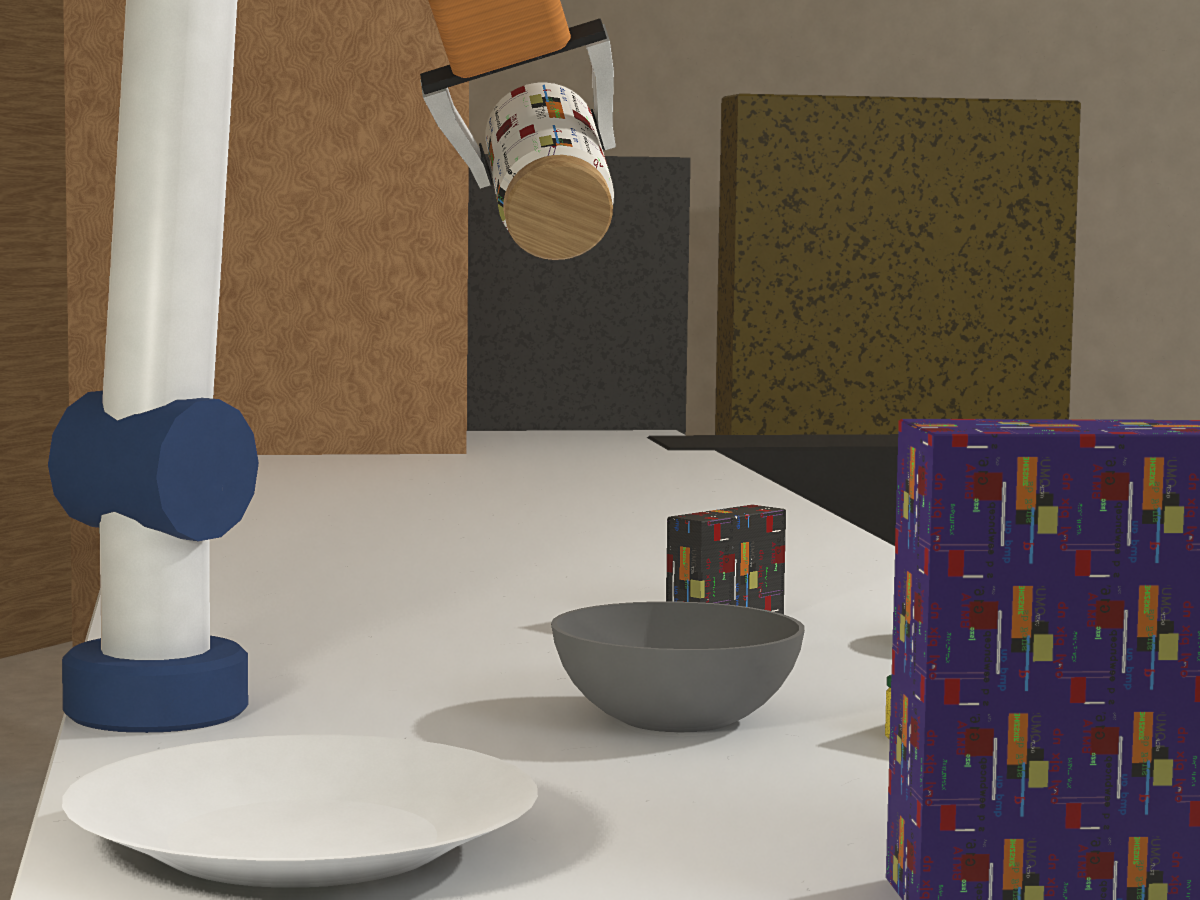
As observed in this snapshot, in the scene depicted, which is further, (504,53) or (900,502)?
(504,53)

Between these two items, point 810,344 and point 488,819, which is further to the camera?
point 810,344

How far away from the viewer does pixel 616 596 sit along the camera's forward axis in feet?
5.199

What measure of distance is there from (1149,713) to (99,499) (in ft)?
1.863

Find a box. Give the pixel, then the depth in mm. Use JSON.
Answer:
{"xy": [728, 557], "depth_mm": 1469}

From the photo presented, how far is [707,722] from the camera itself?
3.862ft

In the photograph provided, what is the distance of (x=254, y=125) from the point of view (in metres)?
2.349

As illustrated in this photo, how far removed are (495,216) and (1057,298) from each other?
145.5cm

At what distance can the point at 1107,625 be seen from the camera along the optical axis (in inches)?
34.45

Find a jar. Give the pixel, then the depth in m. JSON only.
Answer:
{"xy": [549, 171], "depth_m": 1.405}

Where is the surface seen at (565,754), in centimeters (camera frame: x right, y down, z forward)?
(-1.7, 15.4, 113.9)

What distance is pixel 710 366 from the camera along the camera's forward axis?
5.042m

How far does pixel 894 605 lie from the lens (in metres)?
0.923

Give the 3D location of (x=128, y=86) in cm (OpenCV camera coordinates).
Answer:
(-24.6, -19.0, 117.6)

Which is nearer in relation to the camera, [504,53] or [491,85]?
[504,53]

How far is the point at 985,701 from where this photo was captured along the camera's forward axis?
874mm

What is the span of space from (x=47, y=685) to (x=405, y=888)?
149.69 inches

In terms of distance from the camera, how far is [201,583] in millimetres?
1198

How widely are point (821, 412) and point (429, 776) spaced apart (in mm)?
2741
